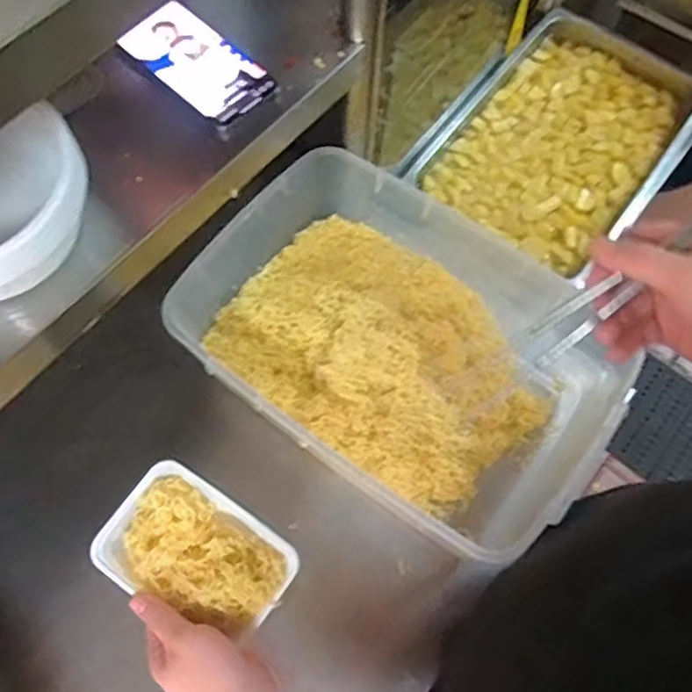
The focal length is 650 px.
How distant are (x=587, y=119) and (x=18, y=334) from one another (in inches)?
38.91

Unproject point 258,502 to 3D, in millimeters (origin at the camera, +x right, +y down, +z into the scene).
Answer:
(-108, 194, 802)

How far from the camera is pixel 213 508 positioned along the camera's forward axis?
616 millimetres

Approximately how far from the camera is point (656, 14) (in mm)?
1176

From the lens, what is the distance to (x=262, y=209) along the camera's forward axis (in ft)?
2.38

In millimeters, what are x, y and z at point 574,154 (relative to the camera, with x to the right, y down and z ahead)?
(390, -326, 1103)

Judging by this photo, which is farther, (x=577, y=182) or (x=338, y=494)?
(x=577, y=182)

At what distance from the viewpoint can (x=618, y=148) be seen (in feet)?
3.63

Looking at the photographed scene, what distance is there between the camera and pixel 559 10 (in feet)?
3.92

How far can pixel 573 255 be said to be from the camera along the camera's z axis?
1033mm

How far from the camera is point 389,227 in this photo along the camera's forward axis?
0.80m

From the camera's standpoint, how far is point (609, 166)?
1.09 meters

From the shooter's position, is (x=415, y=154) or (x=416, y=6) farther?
(x=416, y=6)

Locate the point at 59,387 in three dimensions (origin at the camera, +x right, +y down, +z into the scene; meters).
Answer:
(-0.333, 0.048, 0.752)

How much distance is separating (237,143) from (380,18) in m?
0.18

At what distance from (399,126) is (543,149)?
24.9 cm

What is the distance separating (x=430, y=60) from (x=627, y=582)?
1.03 metres

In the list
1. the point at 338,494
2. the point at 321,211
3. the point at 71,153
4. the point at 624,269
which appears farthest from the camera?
the point at 321,211

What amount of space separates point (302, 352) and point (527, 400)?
0.27 meters

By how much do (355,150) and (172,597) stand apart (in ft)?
1.71

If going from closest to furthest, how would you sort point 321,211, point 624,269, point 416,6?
point 624,269, point 321,211, point 416,6

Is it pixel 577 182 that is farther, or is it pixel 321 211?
pixel 577 182

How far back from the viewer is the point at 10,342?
0.56m
